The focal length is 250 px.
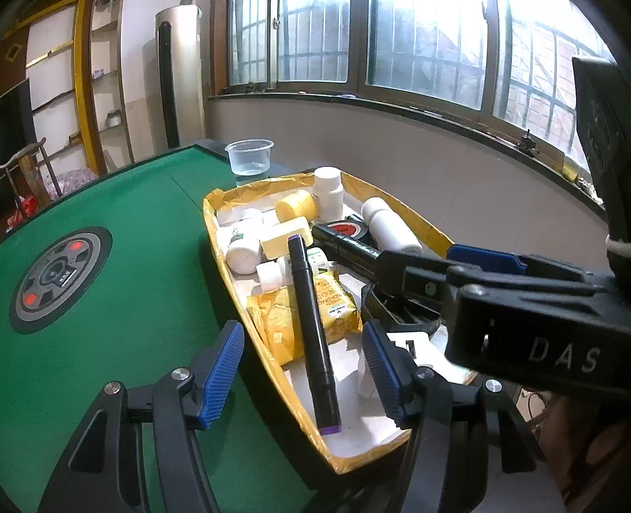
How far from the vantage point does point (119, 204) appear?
1.175ft

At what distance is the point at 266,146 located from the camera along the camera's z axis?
0.34 m

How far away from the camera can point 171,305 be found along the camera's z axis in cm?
20.2

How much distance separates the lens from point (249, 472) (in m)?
0.10

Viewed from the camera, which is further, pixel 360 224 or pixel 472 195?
pixel 472 195

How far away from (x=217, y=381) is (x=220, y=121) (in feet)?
6.73

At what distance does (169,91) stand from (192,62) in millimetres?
278

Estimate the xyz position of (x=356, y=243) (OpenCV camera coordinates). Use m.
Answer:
(0.032, -0.010, 0.195)

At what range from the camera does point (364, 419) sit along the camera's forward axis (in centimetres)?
13.1

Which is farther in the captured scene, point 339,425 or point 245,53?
point 245,53

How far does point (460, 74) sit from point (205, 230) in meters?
1.05

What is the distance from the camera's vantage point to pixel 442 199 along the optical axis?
0.84m

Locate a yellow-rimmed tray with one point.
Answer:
(217, 233)

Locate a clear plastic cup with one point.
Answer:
(250, 157)

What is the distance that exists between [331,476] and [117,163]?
2.31 m

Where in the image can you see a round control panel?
(60, 278)

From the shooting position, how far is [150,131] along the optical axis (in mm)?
1567

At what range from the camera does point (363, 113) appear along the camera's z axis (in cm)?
90.8

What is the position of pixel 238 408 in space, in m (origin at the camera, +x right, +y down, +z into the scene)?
(-0.051, 0.102, 0.139)

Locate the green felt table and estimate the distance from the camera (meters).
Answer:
(112, 278), 0.218 meters

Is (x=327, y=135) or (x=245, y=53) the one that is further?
(x=245, y=53)
